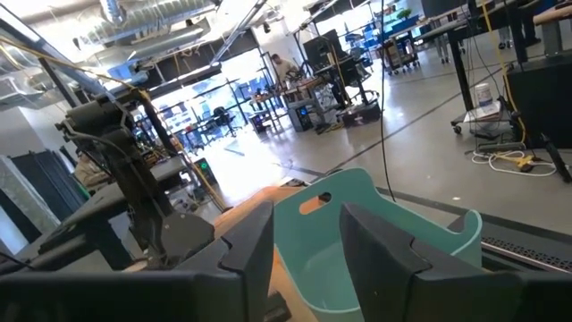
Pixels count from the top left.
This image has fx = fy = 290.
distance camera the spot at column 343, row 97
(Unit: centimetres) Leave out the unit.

483

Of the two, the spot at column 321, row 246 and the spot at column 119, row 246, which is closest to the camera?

spot at column 321, row 246

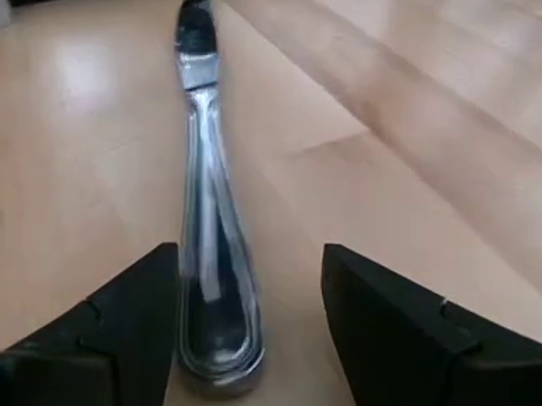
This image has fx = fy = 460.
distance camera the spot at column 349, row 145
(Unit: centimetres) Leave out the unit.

16

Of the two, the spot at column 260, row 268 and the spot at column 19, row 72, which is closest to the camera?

spot at column 260, row 268

